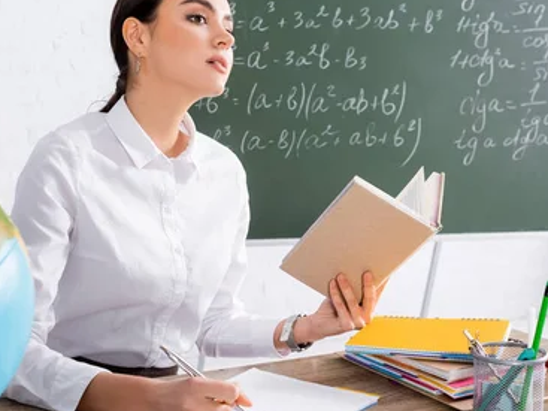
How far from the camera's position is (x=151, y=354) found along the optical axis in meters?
1.53

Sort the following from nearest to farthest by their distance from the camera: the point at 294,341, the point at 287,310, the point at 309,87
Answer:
the point at 294,341 → the point at 309,87 → the point at 287,310

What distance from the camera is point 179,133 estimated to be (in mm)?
1656

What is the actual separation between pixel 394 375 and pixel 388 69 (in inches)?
51.7

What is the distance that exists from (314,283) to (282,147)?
3.23 ft

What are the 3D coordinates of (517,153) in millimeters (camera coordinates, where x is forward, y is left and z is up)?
(2443, -703, 151)

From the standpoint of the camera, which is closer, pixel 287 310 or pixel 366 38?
pixel 366 38

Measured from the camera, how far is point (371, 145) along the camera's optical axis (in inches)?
91.5

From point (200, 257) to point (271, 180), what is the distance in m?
0.72

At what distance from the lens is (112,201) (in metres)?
1.46

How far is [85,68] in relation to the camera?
296 centimetres

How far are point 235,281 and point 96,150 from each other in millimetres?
390

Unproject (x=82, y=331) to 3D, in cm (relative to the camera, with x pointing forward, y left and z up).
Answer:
(150, 35, -23)

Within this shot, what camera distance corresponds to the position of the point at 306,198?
7.47 ft

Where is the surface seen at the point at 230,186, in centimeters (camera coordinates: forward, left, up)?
(166, 9, 4)

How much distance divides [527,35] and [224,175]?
1.24m

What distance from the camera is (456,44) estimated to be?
239cm

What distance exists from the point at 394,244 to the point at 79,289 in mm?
593

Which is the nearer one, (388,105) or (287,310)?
(388,105)

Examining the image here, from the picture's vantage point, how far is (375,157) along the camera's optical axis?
2332 mm

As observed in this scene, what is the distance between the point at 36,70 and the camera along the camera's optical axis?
9.45 ft

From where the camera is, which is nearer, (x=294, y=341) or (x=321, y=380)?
(x=321, y=380)

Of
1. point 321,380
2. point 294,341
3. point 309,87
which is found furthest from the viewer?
point 309,87
